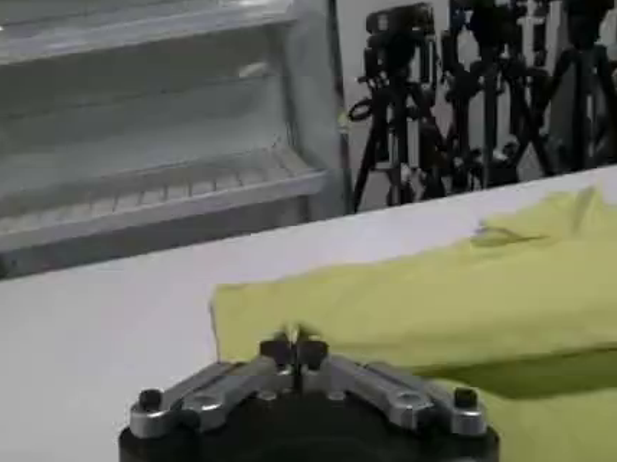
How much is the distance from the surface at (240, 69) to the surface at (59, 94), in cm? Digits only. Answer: 49.0
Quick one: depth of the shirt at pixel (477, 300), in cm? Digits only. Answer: 38.5
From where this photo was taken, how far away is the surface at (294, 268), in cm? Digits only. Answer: 48.5
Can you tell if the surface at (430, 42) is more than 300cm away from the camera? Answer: Nope
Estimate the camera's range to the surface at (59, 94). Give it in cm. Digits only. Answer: 121.0
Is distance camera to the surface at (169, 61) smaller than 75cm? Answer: Nope
